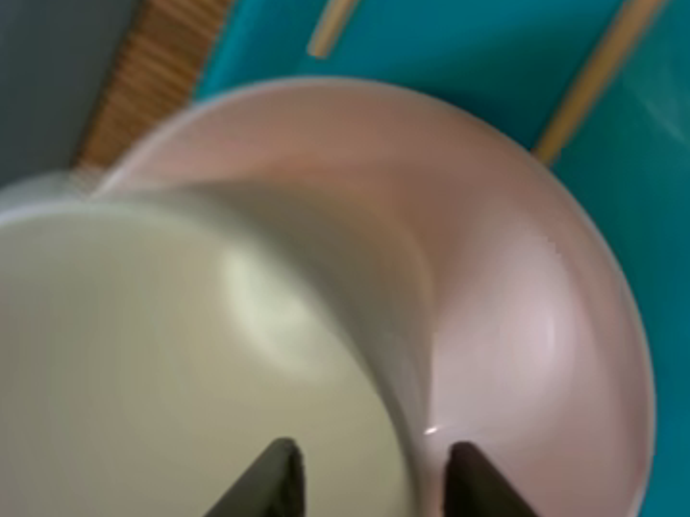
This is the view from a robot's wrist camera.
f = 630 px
I'm wondering how far the smaller pink dish located at x=531, y=308 is from the small white cup located at x=110, y=385. Use inches. Reply in plain English.
=> The actual distance between the small white cup located at x=110, y=385 and the smaller pink dish located at x=531, y=308 is close to 3.8 inches.
what depth is the smaller pink dish located at x=531, y=308 at
Use inches. Reply in plain English.
=> The smaller pink dish located at x=531, y=308 appears at a camera distance of 5.8 inches.
Can you tell how far the small white cup located at x=110, y=385 is from the camera, in inches? Reply in plain English.
=> From the viewpoint of this photo, the small white cup located at x=110, y=385 is 5.2 inches away.
What distance is there between the spot at x=166, y=8 and the spot at x=233, y=356, in inches? Reply in plain English.
=> The spot at x=166, y=8 and the spot at x=233, y=356 are 4.0 inches apart.
